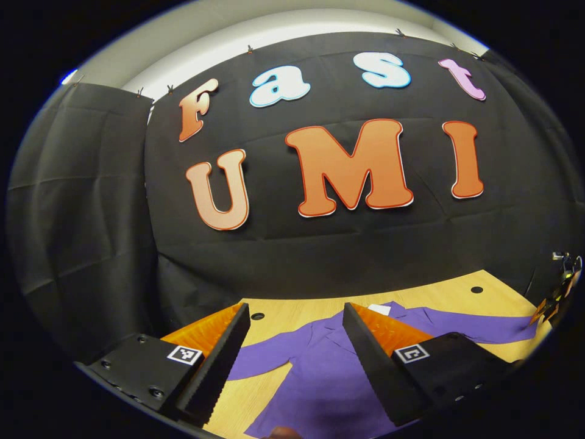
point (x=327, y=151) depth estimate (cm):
55.6
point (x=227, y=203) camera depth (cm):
71.4
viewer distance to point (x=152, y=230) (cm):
84.5
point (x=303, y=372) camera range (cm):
35.5
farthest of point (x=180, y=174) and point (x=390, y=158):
point (x=180, y=174)
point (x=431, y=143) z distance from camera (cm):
44.3
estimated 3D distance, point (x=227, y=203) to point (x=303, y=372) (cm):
68.4
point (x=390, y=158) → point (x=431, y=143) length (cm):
15.8
